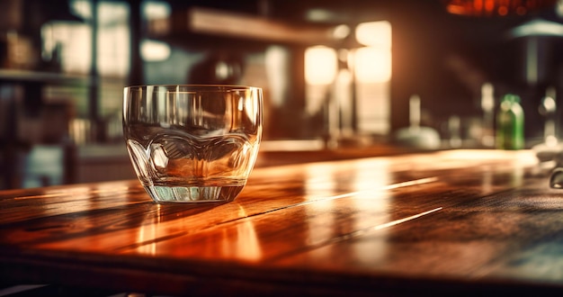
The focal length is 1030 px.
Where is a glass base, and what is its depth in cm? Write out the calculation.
Location: (193, 193)
Edge pixels: (148, 193), (241, 190)
Apparent size = sqrt((241 - 148)^2 + (193 - 190)^2) = 93 px
True size ≈ 6.0 cm
Depth = focal length * true size / apparent size = 1030 * 6.0 / 93 = 66.5 cm
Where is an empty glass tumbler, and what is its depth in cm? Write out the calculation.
Location: (192, 139)
Edge pixels: (125, 137), (258, 142)
Apparent size = sqrt((258 - 125)^2 + (142 - 137)^2) = 133 px
True size ≈ 8.6 cm
Depth = focal length * true size / apparent size = 1030 * 8.6 / 133 = 66.6 cm
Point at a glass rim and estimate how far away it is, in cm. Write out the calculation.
Location: (195, 87)
Edge pixels: (123, 87), (260, 87)
Apparent size = 260 - 123 = 137 px
True size ≈ 8.8 cm
Depth = focal length * true size / apparent size = 1030 * 8.8 / 137 = 66.2 cm
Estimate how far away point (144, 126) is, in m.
0.66
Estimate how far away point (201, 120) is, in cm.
66.1
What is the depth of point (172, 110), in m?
0.66
